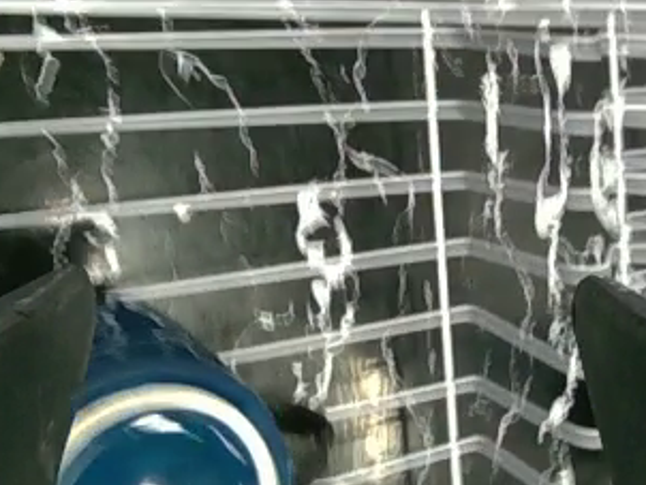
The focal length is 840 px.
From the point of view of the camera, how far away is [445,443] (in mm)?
390

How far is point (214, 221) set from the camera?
13.16 inches

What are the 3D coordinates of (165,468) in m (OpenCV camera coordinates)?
(-0.041, 0.058, 0.221)

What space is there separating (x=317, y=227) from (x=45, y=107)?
0.392 feet

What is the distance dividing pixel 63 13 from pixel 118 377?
6.06 inches

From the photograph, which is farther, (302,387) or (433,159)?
(433,159)

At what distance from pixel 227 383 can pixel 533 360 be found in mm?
226

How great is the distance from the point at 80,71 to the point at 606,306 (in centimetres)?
23.3

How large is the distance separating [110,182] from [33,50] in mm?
55

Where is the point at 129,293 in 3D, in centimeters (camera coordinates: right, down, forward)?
(-7.3, 1.9, 32.0)

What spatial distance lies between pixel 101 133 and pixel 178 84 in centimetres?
3.6

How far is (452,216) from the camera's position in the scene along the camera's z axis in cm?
38.7

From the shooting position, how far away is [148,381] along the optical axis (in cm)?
21.6

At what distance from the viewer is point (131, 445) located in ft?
0.71

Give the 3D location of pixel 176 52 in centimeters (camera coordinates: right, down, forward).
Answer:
(-5.7, -7.5, 32.4)

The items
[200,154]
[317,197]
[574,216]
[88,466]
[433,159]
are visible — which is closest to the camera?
[88,466]

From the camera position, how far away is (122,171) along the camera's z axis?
0.32m

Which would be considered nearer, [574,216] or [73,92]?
[73,92]

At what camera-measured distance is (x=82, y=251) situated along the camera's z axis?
0.31 meters

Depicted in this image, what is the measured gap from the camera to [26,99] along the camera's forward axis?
0.30m

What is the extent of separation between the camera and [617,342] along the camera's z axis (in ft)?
0.42

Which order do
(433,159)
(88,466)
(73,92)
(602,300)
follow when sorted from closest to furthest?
(602,300) < (88,466) < (73,92) < (433,159)

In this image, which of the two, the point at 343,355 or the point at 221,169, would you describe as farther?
the point at 343,355
